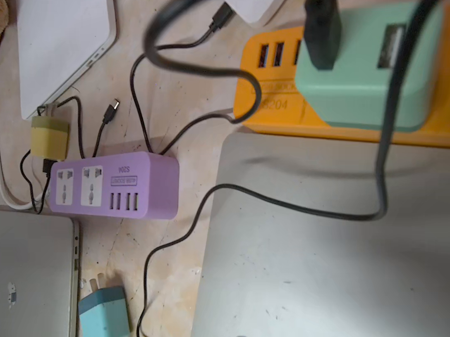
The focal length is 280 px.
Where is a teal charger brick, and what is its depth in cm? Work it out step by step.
Pixel: (103, 306)
Endpoints: (80, 323), (126, 314)
Span in pixels = sqrt((126 - 80)**2 + (323 - 314)**2) = 47 px
True span ~ 4.4 cm
Depth = focal length * true span / span in pixels = 280 * 4.4 / 47 = 26.2 cm
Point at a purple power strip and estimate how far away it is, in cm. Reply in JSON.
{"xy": [125, 186], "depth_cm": 22.4}
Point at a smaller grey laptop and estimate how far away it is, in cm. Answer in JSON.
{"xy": [26, 311], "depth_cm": 36.1}
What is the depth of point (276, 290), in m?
0.167
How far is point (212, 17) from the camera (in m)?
0.206
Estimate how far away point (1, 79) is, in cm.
48.0
